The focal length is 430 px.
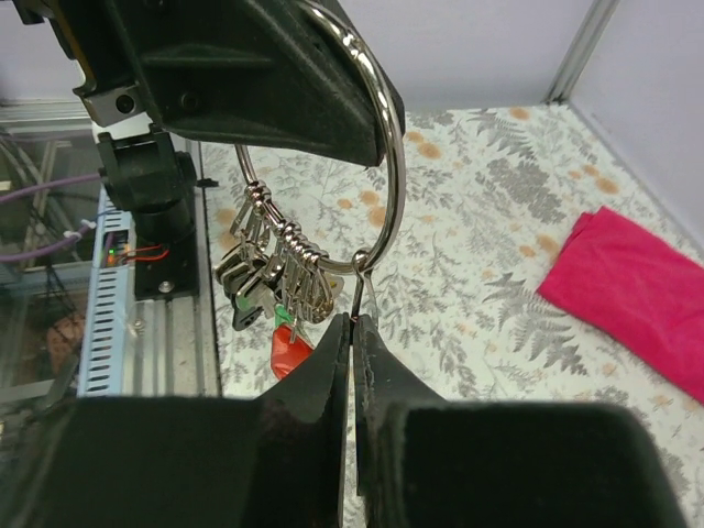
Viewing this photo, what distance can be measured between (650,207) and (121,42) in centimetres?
79.0

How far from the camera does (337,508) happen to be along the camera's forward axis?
0.071 m

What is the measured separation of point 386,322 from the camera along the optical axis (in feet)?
1.657

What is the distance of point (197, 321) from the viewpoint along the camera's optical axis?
477 mm

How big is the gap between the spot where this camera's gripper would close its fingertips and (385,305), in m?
0.372

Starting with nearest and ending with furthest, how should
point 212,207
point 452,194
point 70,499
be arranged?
point 70,499
point 212,207
point 452,194

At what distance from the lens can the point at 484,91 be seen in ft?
2.843

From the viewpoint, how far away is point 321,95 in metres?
0.109

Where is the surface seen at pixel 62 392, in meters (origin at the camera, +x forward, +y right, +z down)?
(0.414, -0.286, 0.120)

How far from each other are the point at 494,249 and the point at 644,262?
8.13 inches

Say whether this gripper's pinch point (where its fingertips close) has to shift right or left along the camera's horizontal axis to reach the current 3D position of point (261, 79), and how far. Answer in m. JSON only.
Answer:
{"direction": "left", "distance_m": 0.026}

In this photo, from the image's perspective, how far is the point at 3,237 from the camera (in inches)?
20.20

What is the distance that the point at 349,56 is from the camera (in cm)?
10.9

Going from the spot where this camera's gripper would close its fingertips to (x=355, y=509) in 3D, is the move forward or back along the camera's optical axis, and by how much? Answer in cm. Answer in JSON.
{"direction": "back", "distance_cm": 4.8}

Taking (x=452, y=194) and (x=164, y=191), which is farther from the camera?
(x=452, y=194)

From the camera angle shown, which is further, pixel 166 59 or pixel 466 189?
pixel 466 189

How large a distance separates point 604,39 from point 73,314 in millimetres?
960

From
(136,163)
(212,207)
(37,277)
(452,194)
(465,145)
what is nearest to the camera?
(136,163)

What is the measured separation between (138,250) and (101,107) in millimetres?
412

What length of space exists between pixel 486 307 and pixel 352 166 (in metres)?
0.294

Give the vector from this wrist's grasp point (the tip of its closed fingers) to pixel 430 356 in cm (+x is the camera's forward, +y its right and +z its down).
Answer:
(33.6, 8.5, 8.1)

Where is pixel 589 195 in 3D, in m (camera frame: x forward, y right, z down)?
(0.693, 0.378, -0.119)

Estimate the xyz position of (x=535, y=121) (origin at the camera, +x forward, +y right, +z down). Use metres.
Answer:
(0.805, 0.337, -0.278)

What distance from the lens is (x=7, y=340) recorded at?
43.9 centimetres

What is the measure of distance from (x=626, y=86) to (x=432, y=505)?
3.071 ft

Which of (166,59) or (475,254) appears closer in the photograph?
(166,59)

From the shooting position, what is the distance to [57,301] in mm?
472
